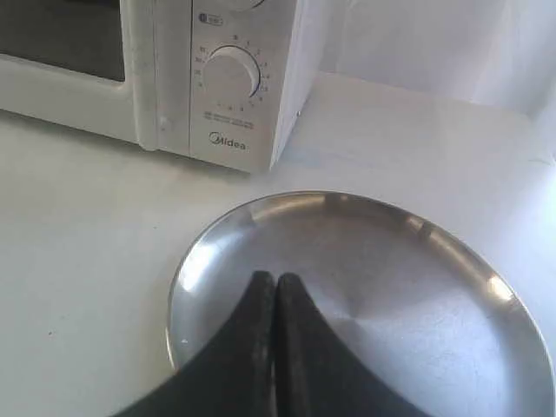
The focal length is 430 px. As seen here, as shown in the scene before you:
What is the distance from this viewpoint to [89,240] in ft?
1.123

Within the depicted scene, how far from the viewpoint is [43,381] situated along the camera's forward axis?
246 millimetres

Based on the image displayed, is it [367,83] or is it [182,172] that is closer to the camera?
[182,172]

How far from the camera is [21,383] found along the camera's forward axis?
244mm

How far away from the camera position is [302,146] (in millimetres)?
514

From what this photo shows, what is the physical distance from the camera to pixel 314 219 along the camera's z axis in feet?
1.243

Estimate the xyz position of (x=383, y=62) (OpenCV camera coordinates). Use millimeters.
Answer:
(181, -217, 728)

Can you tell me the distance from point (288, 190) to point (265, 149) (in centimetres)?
6.3

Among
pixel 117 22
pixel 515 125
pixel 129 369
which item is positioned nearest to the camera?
pixel 129 369

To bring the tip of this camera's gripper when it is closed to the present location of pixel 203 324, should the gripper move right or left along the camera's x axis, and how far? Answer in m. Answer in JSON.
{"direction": "left", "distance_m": 0.048}

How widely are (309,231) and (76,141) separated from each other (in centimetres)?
27.4

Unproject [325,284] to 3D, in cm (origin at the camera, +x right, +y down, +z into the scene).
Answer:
(3.7, 7.1, 32.7)

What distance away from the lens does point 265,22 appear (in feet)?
1.033

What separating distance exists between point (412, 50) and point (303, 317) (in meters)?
0.700

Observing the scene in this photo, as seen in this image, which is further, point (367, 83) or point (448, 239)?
point (367, 83)

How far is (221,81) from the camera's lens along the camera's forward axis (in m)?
0.346

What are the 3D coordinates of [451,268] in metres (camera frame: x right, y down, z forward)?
(0.145, 0.064, 0.359)

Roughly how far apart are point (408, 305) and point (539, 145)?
1.340 ft

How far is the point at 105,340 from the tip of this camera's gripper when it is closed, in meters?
0.196

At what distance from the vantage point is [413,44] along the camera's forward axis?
69.9cm

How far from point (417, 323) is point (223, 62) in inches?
9.51

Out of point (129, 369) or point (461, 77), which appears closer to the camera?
point (129, 369)

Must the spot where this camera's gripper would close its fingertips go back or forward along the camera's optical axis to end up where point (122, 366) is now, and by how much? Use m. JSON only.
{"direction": "forward", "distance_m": 0.139}

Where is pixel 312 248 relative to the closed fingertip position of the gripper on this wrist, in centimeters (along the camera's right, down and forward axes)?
(3.0, 1.5, 23.4)

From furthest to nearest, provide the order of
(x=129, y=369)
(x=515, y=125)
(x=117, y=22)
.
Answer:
(x=515, y=125) > (x=117, y=22) > (x=129, y=369)

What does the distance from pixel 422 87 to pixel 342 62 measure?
14.3cm

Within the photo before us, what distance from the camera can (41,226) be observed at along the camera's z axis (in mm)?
349
